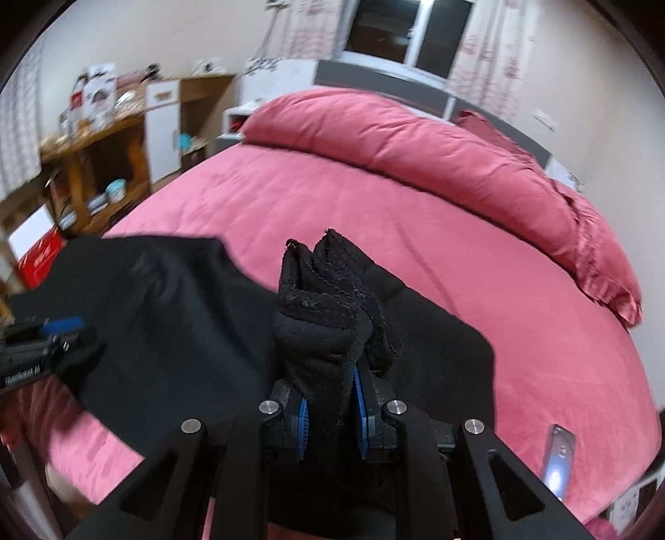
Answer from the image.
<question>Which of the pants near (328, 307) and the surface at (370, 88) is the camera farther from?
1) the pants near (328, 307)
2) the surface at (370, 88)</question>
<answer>2) the surface at (370, 88)</answer>
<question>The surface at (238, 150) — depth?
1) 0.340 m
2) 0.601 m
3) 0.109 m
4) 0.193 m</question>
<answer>2) 0.601 m</answer>
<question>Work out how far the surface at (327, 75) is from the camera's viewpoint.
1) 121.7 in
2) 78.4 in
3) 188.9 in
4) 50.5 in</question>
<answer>4) 50.5 in</answer>
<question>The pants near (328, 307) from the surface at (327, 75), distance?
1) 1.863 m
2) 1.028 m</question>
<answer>1) 1.863 m</answer>
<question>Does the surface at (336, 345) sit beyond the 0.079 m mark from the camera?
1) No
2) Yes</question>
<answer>2) Yes</answer>
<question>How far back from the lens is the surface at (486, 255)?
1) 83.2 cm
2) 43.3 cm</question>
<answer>2) 43.3 cm</answer>
